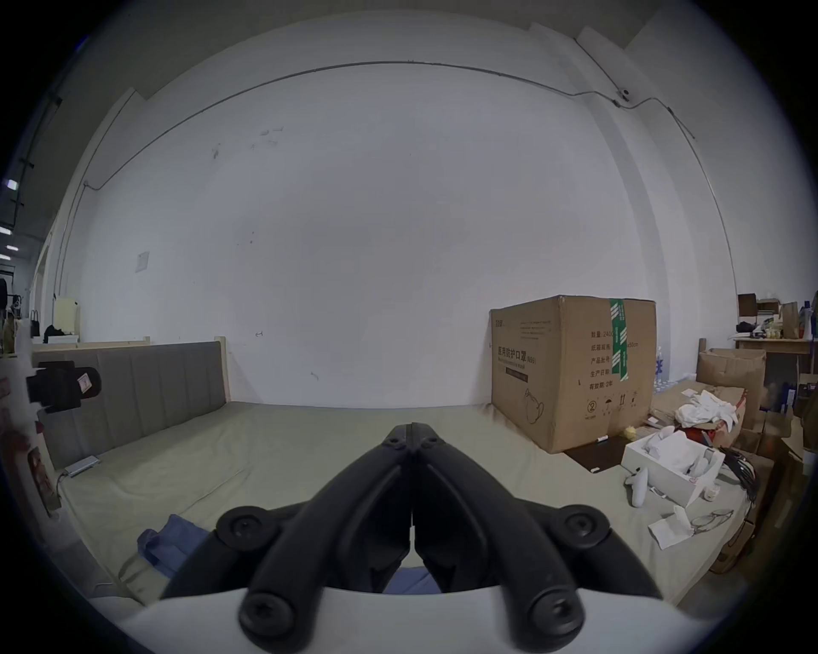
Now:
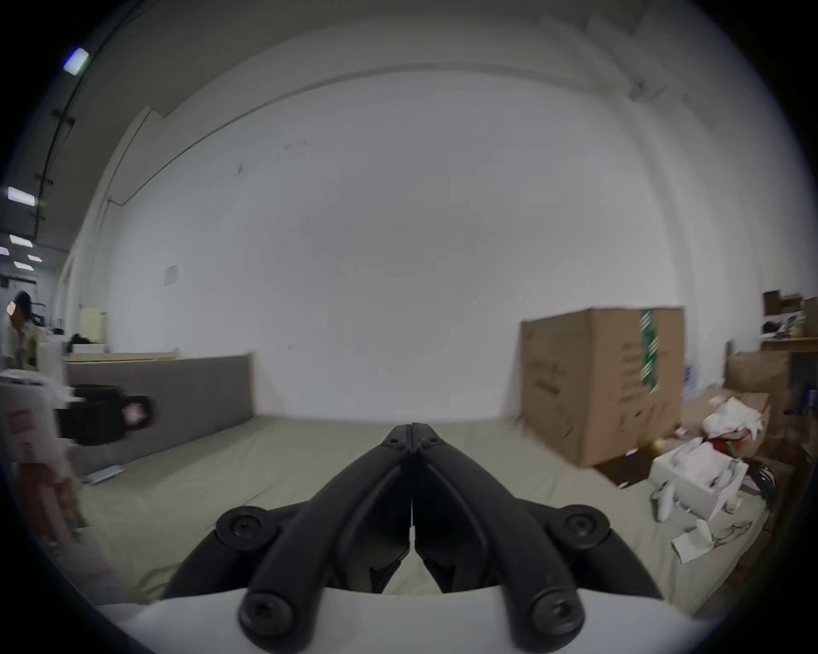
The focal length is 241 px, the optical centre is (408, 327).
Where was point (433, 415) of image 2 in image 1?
[404, 402]
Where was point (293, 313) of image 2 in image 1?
[264, 299]
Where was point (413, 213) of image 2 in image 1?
[387, 200]
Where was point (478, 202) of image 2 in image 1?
[452, 192]
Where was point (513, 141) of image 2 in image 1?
[492, 134]
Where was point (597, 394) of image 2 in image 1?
[566, 379]
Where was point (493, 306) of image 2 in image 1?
[464, 294]
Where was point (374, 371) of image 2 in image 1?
[344, 358]
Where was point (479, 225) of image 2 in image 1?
[453, 214]
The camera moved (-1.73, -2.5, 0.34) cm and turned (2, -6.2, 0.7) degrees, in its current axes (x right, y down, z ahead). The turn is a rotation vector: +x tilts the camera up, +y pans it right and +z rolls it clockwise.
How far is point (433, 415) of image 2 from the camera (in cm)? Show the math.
Match in image 1: (404, 402)
Lens distortion: small
With the camera's turn undone = (404, 402) rotated by (-2, 6.2, -0.7) degrees = (431, 412)
Shift in y = 412 − 415 = -3 px, too small to triangulate
Depth by eye ≈ 117.6 cm
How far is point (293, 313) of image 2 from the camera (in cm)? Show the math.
Match in image 1: (264, 299)
Lens distortion: too large to triangulate
Depth by eye ≈ 126.4 cm
